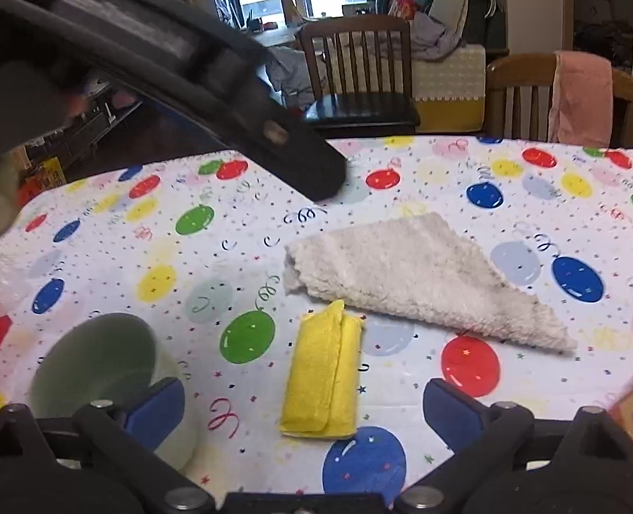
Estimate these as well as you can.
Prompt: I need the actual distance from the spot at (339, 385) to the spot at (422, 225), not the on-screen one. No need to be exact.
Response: 153 mm

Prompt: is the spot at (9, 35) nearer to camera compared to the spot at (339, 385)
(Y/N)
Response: Y

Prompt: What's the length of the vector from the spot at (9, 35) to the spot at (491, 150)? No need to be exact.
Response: 470 mm

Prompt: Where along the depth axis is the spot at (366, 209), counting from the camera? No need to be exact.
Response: 376 mm

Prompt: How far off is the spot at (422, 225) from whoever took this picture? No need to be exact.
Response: 312 mm

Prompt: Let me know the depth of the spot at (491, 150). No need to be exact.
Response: 438 mm

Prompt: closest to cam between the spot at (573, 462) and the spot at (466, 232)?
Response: The spot at (573, 462)

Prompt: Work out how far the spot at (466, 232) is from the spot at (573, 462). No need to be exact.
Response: 289 mm

